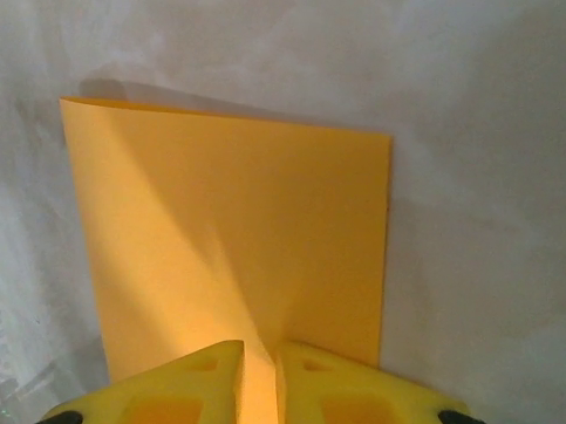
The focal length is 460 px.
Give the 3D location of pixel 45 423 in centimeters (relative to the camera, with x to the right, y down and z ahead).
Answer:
(-3.2, 2.9, 6.2)

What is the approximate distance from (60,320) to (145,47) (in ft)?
0.438

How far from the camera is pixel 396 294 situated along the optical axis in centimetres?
7.2

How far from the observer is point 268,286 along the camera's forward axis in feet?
0.293

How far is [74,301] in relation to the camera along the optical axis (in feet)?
0.549

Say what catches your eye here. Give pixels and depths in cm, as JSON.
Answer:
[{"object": "paper", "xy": [224, 220], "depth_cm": 9.2}, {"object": "table", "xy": [471, 80], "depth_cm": 5.6}]

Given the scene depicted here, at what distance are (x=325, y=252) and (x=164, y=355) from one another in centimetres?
6.9

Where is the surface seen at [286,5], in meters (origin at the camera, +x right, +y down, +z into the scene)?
(0.001, -0.032, 0.070)

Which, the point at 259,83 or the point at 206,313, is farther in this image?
the point at 206,313

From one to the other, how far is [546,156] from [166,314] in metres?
0.094

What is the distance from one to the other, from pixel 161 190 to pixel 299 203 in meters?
0.039

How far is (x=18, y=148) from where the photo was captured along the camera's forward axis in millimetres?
165

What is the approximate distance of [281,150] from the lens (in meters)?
0.077

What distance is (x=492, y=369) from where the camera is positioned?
0.065 metres

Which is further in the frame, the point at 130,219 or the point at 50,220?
the point at 50,220

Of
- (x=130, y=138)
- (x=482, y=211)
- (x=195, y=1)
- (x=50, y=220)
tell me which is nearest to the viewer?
(x=482, y=211)

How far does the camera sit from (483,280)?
0.063m

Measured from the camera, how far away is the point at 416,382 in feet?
0.245
